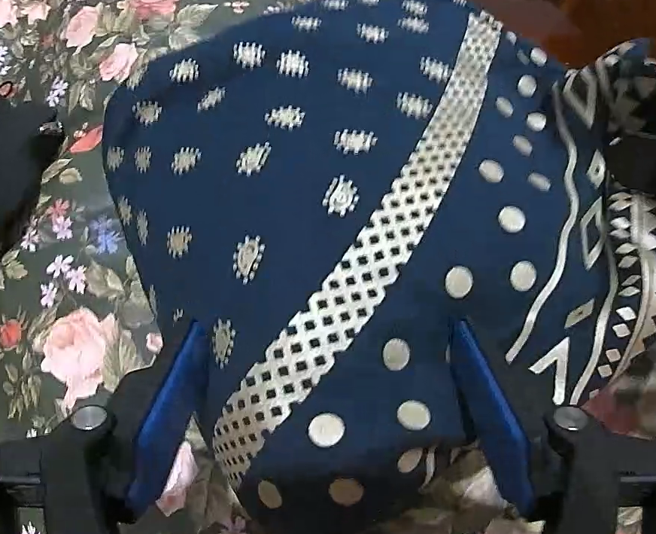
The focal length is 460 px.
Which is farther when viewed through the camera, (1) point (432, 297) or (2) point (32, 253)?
(2) point (32, 253)

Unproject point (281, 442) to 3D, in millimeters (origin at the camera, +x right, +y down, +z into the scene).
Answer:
(-11, 42, 106)

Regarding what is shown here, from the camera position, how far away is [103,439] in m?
0.07

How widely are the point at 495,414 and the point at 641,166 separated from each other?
9.3cm

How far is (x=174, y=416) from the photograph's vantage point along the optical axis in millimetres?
89

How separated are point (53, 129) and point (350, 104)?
0.751ft

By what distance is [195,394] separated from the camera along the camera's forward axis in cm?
10.5

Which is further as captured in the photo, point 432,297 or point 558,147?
point 558,147

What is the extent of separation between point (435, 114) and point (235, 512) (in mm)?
158

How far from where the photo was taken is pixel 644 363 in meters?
0.16

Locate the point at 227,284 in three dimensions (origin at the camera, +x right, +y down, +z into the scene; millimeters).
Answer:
(-28, 5, 126)

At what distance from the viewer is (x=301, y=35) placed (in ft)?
0.51

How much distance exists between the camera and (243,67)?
0.15 metres

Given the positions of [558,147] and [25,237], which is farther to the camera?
[25,237]

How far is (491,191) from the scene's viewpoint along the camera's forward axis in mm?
131

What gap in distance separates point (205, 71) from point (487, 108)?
0.340ft

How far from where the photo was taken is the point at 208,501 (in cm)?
15.5
